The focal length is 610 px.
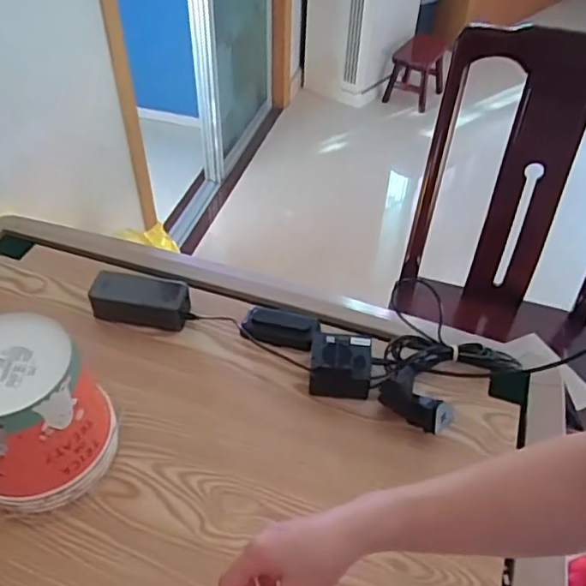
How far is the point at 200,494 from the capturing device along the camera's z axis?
2.246 ft

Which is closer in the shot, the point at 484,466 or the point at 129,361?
the point at 484,466

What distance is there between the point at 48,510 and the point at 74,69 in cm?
104.1

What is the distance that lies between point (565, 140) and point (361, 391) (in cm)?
74.0

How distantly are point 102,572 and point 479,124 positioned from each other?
8.303ft

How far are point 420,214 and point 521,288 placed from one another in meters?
0.29

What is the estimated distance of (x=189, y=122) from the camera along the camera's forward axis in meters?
2.64

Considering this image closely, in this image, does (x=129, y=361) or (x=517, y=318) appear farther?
(x=517, y=318)

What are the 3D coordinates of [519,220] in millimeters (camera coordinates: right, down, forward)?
(483, -154, 1297)

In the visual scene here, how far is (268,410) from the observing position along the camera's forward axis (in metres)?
0.77

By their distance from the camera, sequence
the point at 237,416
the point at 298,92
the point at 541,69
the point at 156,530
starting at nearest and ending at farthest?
the point at 156,530 < the point at 237,416 < the point at 541,69 < the point at 298,92

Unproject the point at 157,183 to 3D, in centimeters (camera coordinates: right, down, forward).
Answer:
(-59.3, -47.7, 265.7)

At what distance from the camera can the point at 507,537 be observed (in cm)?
46.2

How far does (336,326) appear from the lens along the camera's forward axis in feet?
2.84

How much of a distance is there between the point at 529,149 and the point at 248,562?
102.4cm

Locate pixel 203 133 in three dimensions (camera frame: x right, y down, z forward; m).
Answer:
(-0.348, -0.622, 2.366)

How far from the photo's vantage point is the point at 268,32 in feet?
8.14

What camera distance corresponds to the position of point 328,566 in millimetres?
456

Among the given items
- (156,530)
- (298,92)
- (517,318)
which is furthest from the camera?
(298,92)

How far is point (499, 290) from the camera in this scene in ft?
4.59

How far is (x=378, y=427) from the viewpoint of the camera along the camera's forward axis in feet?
2.48

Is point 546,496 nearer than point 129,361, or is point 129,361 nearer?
point 546,496

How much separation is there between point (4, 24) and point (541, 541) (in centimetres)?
130.8
